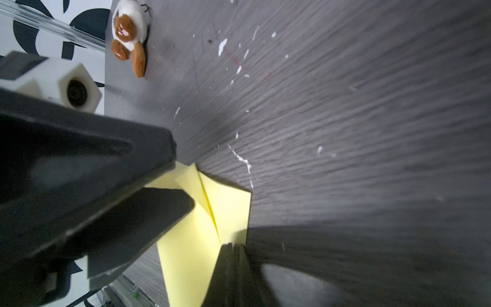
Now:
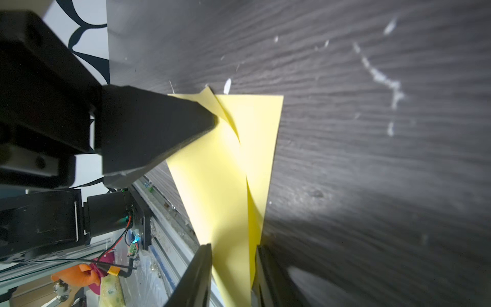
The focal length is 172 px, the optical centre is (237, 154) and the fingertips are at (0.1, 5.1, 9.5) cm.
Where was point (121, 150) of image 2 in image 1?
[106, 249]
